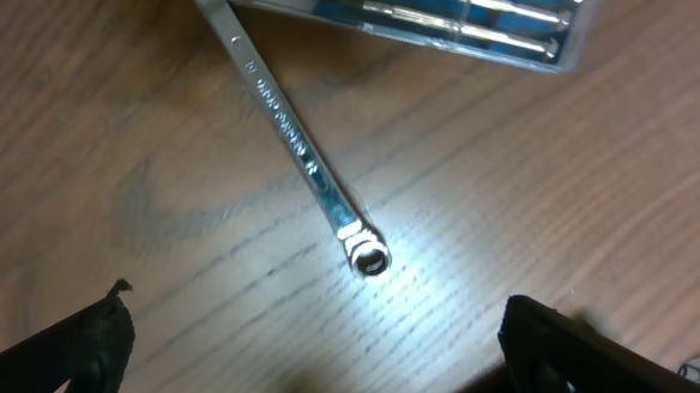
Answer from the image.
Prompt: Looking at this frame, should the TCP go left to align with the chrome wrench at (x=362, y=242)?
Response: Nope.

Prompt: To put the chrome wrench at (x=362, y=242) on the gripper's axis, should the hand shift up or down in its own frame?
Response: Down.

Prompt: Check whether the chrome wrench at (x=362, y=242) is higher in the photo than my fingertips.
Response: Yep.

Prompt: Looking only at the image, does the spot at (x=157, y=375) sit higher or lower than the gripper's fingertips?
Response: Lower.

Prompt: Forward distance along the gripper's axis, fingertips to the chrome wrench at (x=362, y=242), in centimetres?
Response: About 8.0 centimetres.

